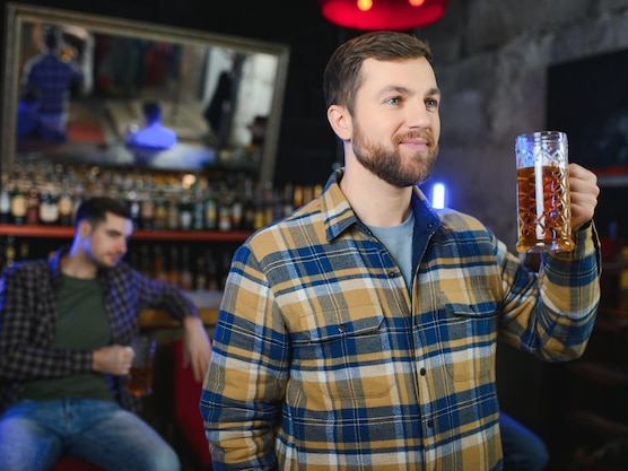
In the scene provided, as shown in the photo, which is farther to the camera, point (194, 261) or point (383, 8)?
point (194, 261)

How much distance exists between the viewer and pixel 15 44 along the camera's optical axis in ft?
13.7

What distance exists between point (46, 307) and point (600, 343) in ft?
9.29

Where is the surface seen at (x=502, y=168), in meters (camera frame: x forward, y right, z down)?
(4.61, 1.36, -0.48)

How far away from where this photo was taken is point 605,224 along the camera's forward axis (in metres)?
3.60

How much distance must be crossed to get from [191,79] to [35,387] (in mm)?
3063

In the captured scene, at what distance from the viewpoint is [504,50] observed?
15.1ft

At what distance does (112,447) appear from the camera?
224 cm

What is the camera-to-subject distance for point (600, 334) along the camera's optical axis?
3.50 m

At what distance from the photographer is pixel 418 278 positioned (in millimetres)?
1363

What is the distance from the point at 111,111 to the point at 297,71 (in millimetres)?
1671

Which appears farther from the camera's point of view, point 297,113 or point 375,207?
point 297,113

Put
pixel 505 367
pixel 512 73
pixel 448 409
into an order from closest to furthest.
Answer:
pixel 448 409 < pixel 505 367 < pixel 512 73

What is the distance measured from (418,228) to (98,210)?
71.3 inches

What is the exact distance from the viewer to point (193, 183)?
4997mm

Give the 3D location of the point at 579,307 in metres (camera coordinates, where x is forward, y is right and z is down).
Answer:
(1.35, 0.56, 0.15)

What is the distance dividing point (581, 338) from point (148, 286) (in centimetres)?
198

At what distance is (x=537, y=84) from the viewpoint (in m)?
4.31

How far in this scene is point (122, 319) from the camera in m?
2.68

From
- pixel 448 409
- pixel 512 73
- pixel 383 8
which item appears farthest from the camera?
pixel 512 73

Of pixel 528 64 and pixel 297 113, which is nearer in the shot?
pixel 528 64

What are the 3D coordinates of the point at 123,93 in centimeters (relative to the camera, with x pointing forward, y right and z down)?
(472, -142, -106)

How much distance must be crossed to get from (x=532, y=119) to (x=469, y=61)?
905mm
